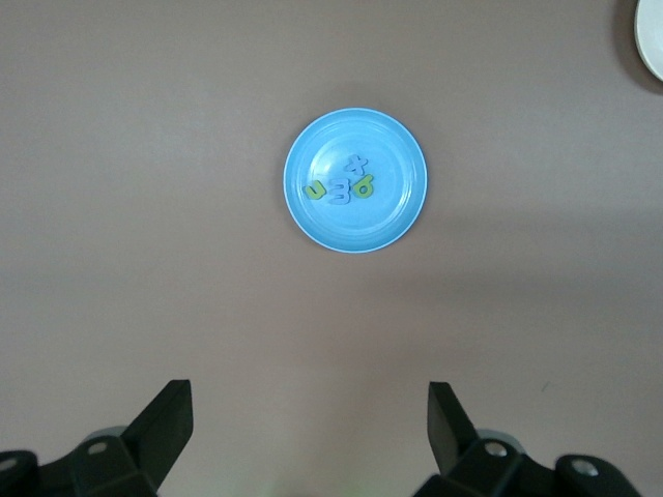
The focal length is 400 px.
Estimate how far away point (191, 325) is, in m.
0.630
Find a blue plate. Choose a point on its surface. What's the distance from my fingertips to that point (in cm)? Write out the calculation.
Where the fingertips would meet: pixel (309, 404), depth: about 16.4 cm
Blue plate: pixel (355, 180), depth: about 57.6 cm
Forward = object depth - fingertip depth = 57.6 - 16.4 = 41.2 cm
Right of the fingertips: about 4.0 cm
Down from the fingertips: about -16.6 cm
Straight-line distance = sqrt(forward^2 + right^2 + down^2) = sqrt(41.2^2 + 4.0^2 + (-16.6)^2) = 44.6 cm
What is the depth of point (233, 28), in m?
0.546
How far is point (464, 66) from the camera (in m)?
0.552
